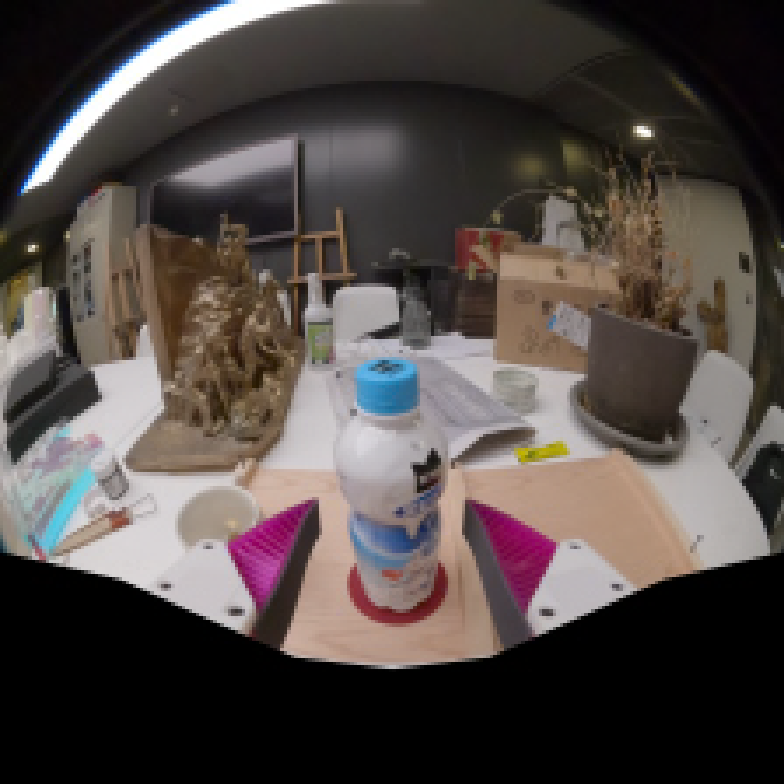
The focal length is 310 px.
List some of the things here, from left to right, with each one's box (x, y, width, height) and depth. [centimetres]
1. bronze sculpture: [126, 214, 178, 255], 43.6 cm
2. white ceramic cup: [178, 486, 81, 60], 26.1 cm
3. wooden board: [248, 469, 252, 196], 19.7 cm
4. small white bottle: [304, 273, 32, 95], 66.8 cm
5. white bottle with blue cap: [332, 357, 116, 255], 13.7 cm
6. red round coaster: [346, 564, 102, 59], 23.2 cm
7. wooden board: [466, 452, 234, 136], 29.7 cm
8. cardboard box: [494, 248, 126, 123], 64.9 cm
9. white ceramic cup: [494, 368, 45, 45], 49.8 cm
10. yellow packet: [514, 441, 56, 21], 40.1 cm

